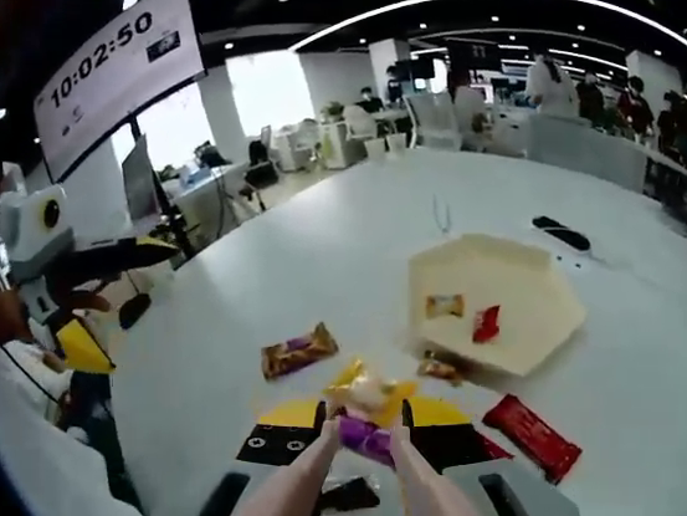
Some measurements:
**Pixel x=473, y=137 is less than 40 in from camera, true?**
No.

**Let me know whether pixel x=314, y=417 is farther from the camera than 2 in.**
Yes.

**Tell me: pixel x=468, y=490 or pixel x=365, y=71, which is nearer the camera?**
Should be pixel x=468, y=490.

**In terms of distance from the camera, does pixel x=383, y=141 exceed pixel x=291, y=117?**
No.

